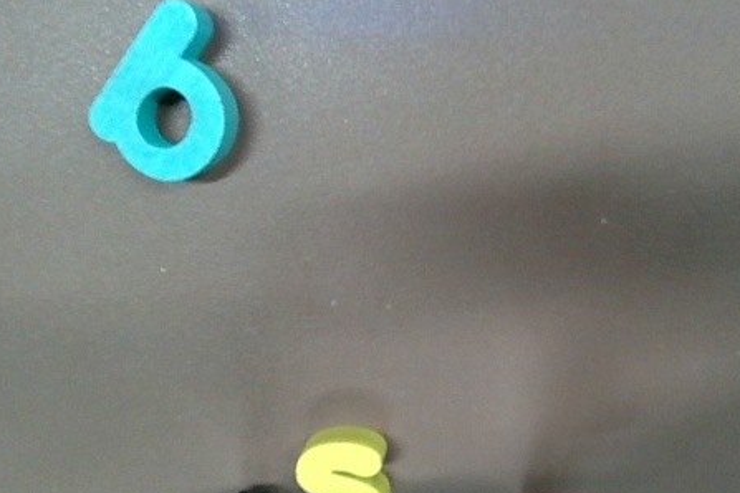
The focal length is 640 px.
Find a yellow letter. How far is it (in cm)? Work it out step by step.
Location: (341, 462)
Edges: (298, 483), (388, 483)
Apparent span = 388 − 298 = 90 px
Actual span ≈ 2.0 cm
Depth = focal length × actual span / apparent span = 640 × 2.0 / 90 = 14.2 cm
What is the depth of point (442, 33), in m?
0.124
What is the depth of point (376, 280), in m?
0.138
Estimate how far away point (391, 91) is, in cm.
12.8
